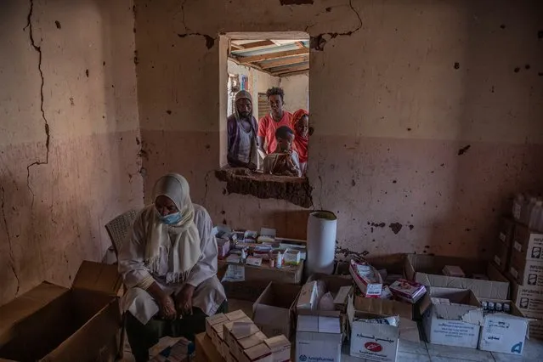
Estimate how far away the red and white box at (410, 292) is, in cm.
248.2
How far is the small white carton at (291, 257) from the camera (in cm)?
281.6
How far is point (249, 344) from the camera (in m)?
1.453
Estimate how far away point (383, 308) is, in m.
2.371
